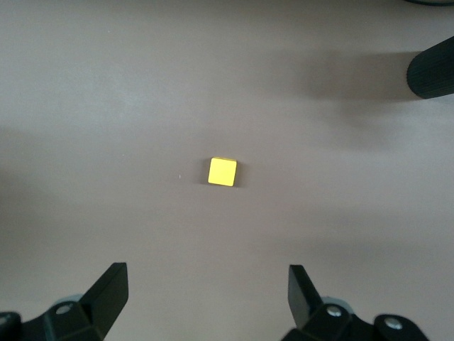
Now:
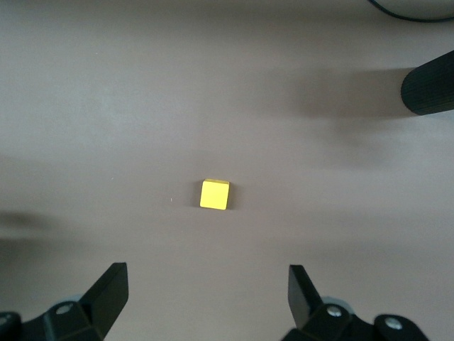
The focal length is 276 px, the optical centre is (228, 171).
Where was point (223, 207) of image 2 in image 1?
[231, 184]
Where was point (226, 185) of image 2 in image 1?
[234, 163]
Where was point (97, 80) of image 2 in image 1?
[109, 58]
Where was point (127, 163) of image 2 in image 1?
[137, 139]
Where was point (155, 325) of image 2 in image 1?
[162, 296]
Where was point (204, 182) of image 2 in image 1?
[212, 160]
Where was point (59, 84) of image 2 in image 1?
[73, 61]
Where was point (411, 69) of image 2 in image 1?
[417, 52]
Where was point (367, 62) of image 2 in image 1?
[374, 45]
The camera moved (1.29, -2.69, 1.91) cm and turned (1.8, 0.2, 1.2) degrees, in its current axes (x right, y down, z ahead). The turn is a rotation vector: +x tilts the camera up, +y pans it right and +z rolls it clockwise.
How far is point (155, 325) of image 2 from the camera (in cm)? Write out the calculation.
Match in image 1: (162, 296)
Lens distortion: small
With the camera's turn undone = (162, 296) rotated by (-1.8, -0.2, -1.2) degrees = (163, 308)
Disparity in y = 308 - 325 = -17 px
Pixels from centre = 308 - 171 = 137 px
Depth = (focal length × move down - pixels from centre × move ahead) / disparity = (276 × (-2.69) - 137 × 1.91) / (-17) = (-742.44 - 261.67) / (-17) = -1004.11 / (-17) = 59.1 cm
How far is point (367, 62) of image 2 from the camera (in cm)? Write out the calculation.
Match in image 1: (374, 45)
Lens distortion: small
With the camera's turn undone = (374, 45) rotated by (-1.8, -0.2, -1.2) degrees = (368, 53)
Disparity in y = 53 - 62 = -9 px, too small to triangulate
Depth by eye ≈ 54.3 cm
